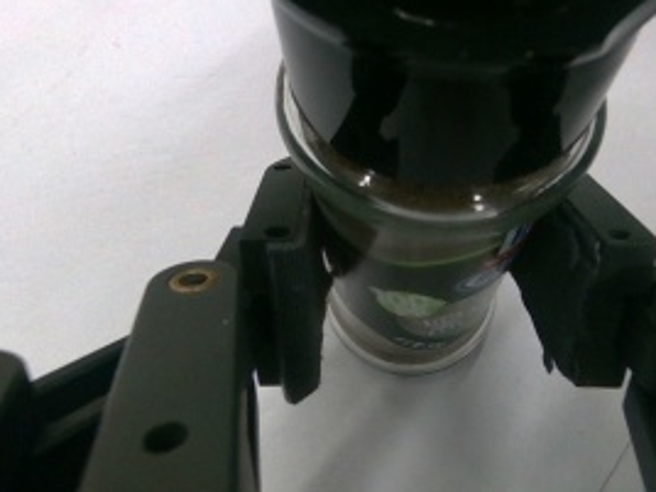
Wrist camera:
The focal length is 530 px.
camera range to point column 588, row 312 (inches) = 2.4
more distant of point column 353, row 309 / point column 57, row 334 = point column 57, row 334
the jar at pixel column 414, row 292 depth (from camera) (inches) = 2.9
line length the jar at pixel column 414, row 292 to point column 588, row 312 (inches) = 0.9
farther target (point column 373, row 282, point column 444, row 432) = point column 444, row 432
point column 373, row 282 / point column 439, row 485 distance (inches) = 2.5
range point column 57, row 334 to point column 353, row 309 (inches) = 3.4
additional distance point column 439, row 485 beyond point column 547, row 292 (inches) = 1.7
